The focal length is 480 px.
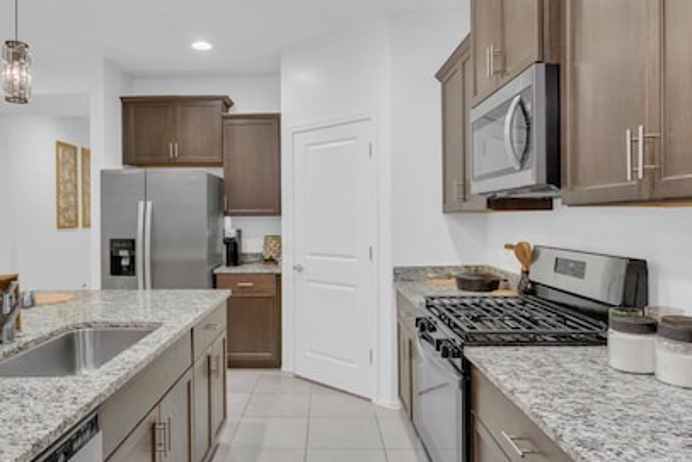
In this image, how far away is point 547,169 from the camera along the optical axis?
1.62 m

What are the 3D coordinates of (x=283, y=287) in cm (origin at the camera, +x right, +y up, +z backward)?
(-54, -47, -407)

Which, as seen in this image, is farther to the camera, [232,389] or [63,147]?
[63,147]

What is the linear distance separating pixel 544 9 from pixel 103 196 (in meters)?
3.65

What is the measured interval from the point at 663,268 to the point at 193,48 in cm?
366

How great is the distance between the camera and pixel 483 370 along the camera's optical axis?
141 centimetres

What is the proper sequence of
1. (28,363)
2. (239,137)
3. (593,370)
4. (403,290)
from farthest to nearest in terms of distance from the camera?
(239,137)
(403,290)
(28,363)
(593,370)

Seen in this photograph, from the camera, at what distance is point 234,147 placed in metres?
4.41

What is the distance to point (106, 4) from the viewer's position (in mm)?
3048

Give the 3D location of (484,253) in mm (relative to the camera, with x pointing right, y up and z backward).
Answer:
(944, -147, -3405)

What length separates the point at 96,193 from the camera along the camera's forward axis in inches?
159

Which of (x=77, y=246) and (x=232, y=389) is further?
(x=77, y=246)

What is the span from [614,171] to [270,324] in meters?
3.27

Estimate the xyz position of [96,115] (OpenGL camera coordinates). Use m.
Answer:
(-2.23, 1.03, -4.09)

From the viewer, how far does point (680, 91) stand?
110cm

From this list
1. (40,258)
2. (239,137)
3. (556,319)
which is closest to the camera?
(556,319)

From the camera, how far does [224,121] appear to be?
4.40 meters

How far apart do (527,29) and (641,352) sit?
1078 millimetres

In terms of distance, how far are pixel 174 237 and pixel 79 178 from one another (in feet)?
9.23

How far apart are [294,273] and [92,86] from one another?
8.02 feet

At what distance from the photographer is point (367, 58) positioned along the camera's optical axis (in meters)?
3.47

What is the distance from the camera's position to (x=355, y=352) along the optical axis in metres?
3.60

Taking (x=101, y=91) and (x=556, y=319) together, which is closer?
(x=556, y=319)
